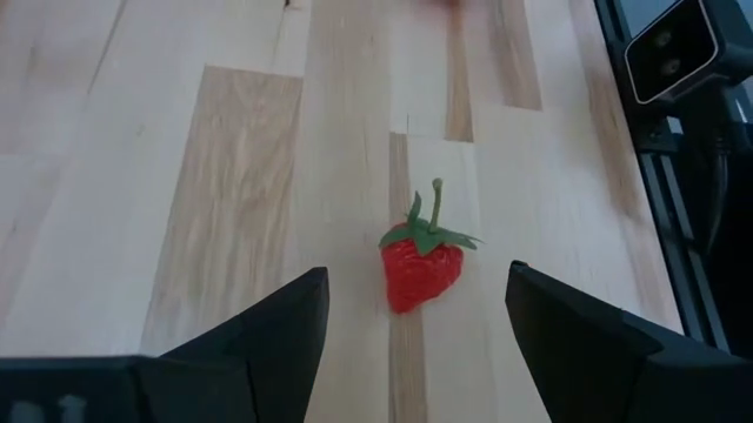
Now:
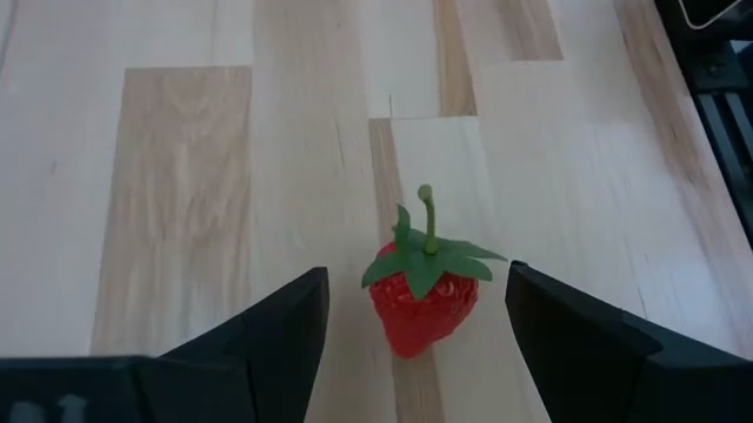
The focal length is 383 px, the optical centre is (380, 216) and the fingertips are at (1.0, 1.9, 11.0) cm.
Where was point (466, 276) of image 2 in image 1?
[457, 246]
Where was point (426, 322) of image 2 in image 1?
[421, 283]
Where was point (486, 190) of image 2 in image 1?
[475, 200]
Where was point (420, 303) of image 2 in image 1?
[420, 264]
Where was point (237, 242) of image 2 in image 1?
[278, 210]
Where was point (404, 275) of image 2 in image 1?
[411, 240]
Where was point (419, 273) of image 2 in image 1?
[422, 241]
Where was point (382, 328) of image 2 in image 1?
[386, 284]
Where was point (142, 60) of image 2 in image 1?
[218, 58]
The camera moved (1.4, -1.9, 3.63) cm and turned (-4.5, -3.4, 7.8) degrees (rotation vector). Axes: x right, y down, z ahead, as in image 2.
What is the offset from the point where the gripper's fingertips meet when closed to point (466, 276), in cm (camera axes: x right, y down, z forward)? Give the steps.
Same point in image 1: (457, 246)
Lens distortion: small
Corrected for the turn = (457, 246) rotated by (4.5, 3.4, -7.8) degrees = (482, 204)
Disparity in y = 204 − 276 = -72 px
Pixels from centre = 204 − 216 = -12 px
Depth = (focal length × move down − pixels from centre × move ahead) / disparity = (383 × (-1.9) − (-12) × 3.63) / (-72) = (-727.7 − (-43.56)) / (-72) = -684.14 / (-72) = 9.5 cm
Right of the camera = (x − centre x) × depth / focal length = (466 − 380) × 9.5 / 383 = 2.1 cm
Down from the camera = (y − centre y) × depth / focal length = (276 − 216) × 9.5 / 383 = 1.5 cm
Offset = (right, down, depth) − fingertips = (2.1, 1.5, 9.5) − (1.0, 1.9, 11.0) = (1.1, -0.4, -1.5) cm
Between the fingers? yes
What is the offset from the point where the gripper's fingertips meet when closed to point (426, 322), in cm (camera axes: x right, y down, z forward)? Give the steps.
Same point in image 1: (421, 283)
Lens distortion: small
Corrected for the turn = (421, 283) rotated by (4.5, 3.4, -7.8) degrees = (450, 245)
Disparity in y = 245 − 322 = -77 px
Pixels from centre = 245 − 216 = 29 px
Depth = (focal length × move down − pixels from centre × move ahead) / disparity = (383 × (-1.9) − 29 × 3.63) / (-77) = (-727.7 − 105.27) / (-77) = -832.97 / (-77) = 10.8 cm
Right of the camera = (x − centre x) × depth / focal length = (426 − 380) × 10.8 / 383 = 1.3 cm
Down from the camera = (y − centre y) × depth / focal length = (322 − 216) × 10.8 / 383 = 3.0 cm
Offset = (right, down, depth) − fingertips = (1.3, 3.0, 10.8) − (1.0, 1.9, 11.0) = (0.3, 1.1, -0.2) cm
Between the fingers? yes
